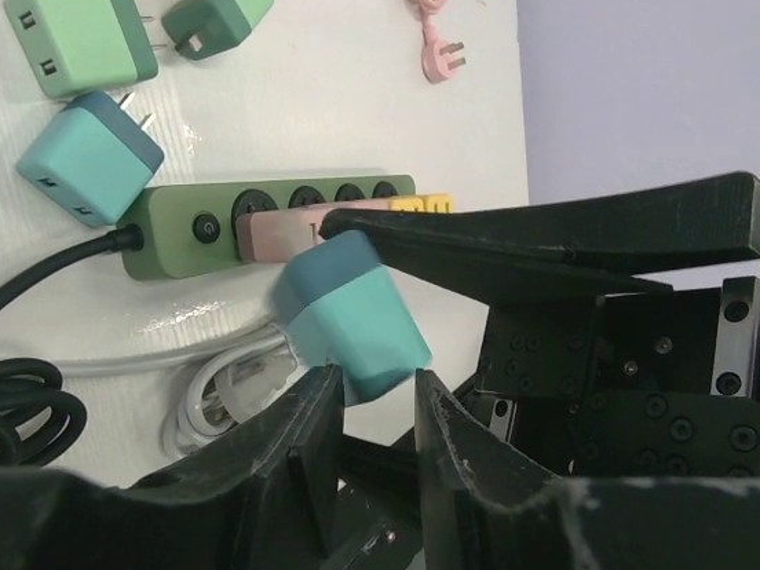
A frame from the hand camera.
Relative to the green power strip, which way, left or right in the camera view, is the gripper's sideways misalignment? Format: JSON
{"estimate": "right"}
Counting sideways only, which of the teal block-shaped charger plug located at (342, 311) or the green power strip sits farther from the right side of the frame? Format: JSON
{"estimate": "the green power strip"}
A horizontal line sweeps down the photo from the top edge. Which of the teal block-shaped charger plug or the green power strip does it touch first? Format: JSON
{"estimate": "the green power strip"}
